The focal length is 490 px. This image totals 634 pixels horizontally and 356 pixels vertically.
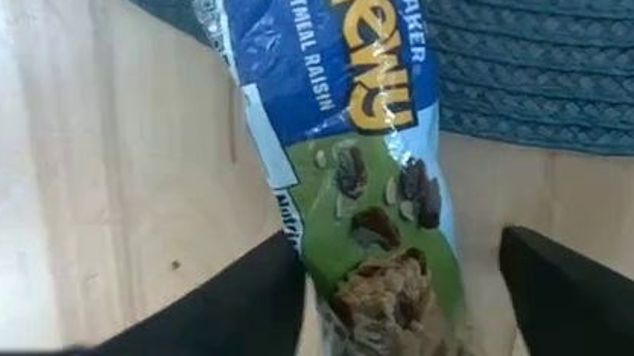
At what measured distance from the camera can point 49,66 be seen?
116 millimetres

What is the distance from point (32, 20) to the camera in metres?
0.11

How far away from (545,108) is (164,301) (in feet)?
0.34

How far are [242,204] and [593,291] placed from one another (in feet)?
0.25

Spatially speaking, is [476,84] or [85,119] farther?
[85,119]

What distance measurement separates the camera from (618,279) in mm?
71

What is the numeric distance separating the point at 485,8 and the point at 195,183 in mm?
74

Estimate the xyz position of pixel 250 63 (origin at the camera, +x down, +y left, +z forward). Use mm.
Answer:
(-18, 10, 76)

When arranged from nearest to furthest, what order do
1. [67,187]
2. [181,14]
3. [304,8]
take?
1. [304,8]
2. [181,14]
3. [67,187]

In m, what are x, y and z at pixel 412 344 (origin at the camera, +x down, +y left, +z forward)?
(0.029, -0.017, 0.084)

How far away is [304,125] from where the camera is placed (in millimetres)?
76

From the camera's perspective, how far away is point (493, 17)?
86mm

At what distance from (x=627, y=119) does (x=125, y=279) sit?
12.2 cm

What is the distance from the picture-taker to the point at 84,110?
0.12 m

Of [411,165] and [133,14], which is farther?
[133,14]

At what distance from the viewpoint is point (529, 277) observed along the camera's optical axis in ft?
0.30

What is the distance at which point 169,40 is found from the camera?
10.5 centimetres

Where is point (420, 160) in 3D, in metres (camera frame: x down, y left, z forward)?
(-0.003, -0.017, 0.077)

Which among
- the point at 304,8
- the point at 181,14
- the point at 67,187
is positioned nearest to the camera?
the point at 304,8

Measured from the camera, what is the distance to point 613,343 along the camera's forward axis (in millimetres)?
65

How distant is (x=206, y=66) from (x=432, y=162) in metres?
0.05

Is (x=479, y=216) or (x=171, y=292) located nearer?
(x=479, y=216)

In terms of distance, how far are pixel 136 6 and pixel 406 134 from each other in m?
0.07
